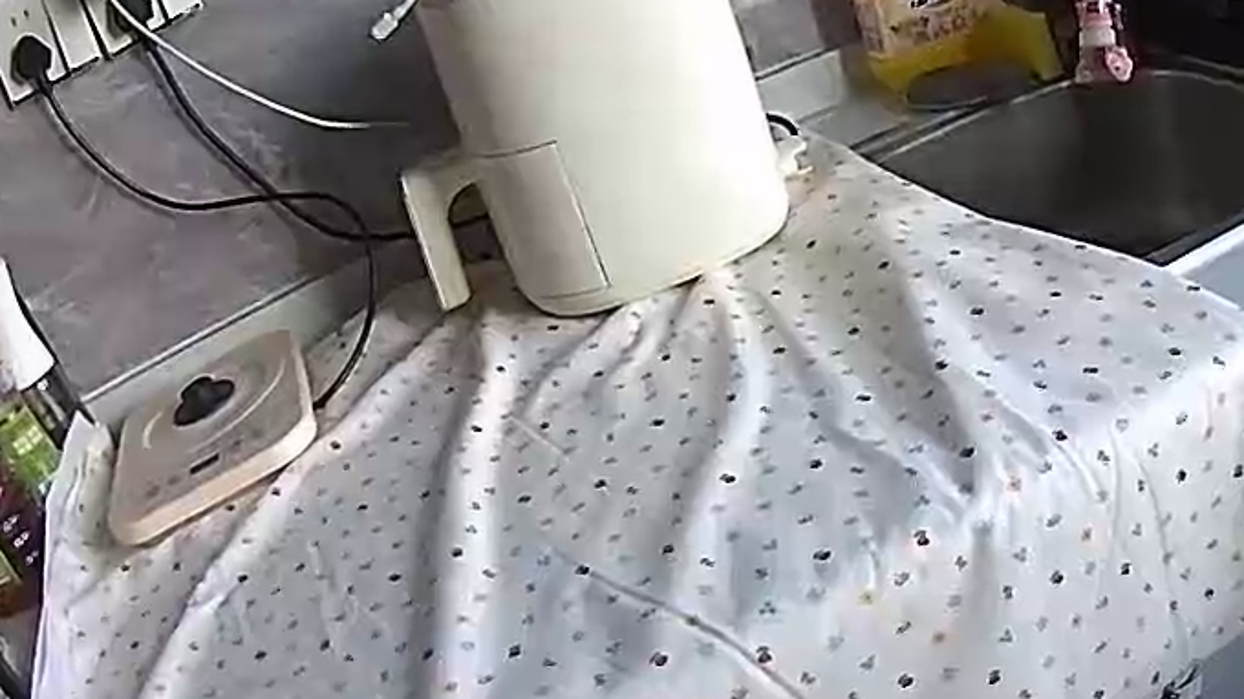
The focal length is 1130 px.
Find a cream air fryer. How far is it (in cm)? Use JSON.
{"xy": [589, 57], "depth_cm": 68.1}
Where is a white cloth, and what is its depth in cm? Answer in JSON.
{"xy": [692, 626], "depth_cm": 49.9}
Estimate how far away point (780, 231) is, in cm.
81.5
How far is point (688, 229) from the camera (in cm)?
76.1
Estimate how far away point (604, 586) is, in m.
0.539
